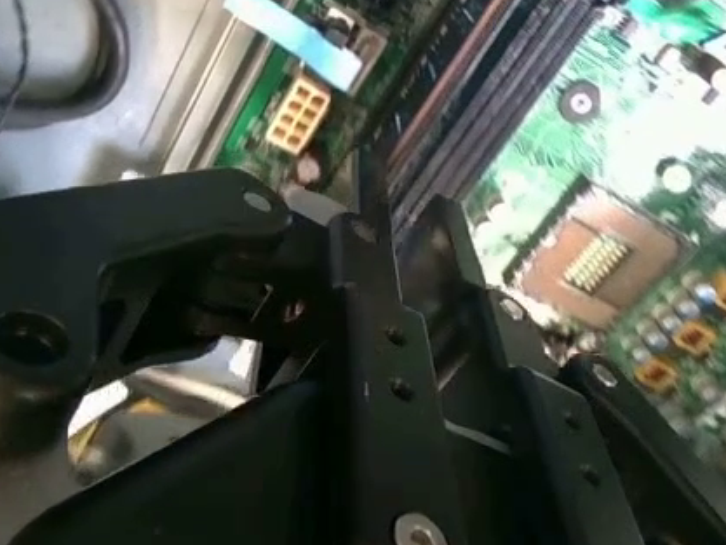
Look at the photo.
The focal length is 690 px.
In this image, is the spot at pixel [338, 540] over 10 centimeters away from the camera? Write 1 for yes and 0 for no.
0

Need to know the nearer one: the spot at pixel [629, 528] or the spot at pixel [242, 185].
The spot at pixel [629, 528].

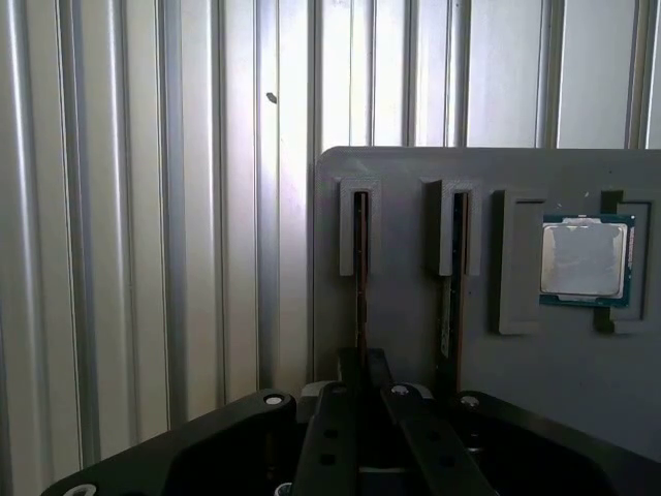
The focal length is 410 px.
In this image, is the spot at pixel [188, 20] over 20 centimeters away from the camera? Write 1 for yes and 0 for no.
0

